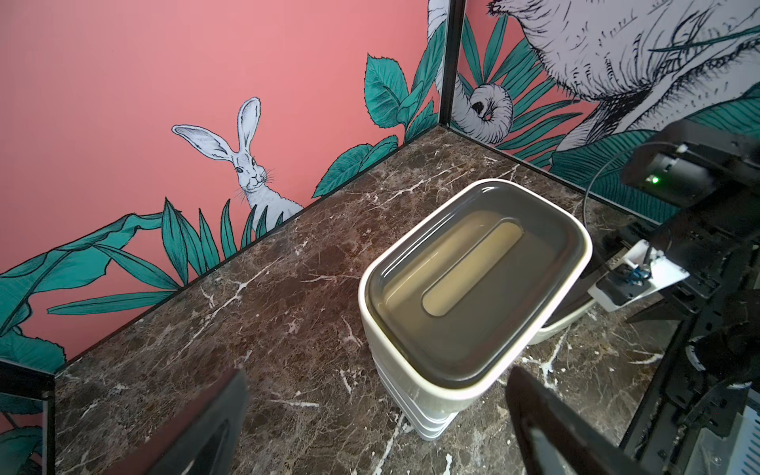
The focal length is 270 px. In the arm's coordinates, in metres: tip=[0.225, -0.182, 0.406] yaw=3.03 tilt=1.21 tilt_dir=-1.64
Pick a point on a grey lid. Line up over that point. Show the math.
Grey lid: pixel (472, 283)
Where the gripper would land: (401, 463)
Gap right in the image ≈ 0.071 m
Gap up in the image ≈ 0.087 m
Image right, in the arm's axes = (cos(yaw), sin(yaw)) = (cos(3.03), sin(3.03)) = (-0.994, 0.111)
Image up, in the arm's axes = (-sin(yaw), cos(yaw)) = (-0.111, -0.994)
Move = gap right × image right + gap up × image up = 0.071 × (-0.994, 0.111) + 0.087 × (-0.111, -0.994) = (-0.080, -0.079) m
New position = tip + move = (0.225, -0.182) + (-0.080, -0.079) = (0.145, -0.261) m
Length of the move = √((-0.080)² + (-0.079)²) = 0.112 m
Lined up before the move (within 0.02 m)? 0.112 ≥ 0.02, so no
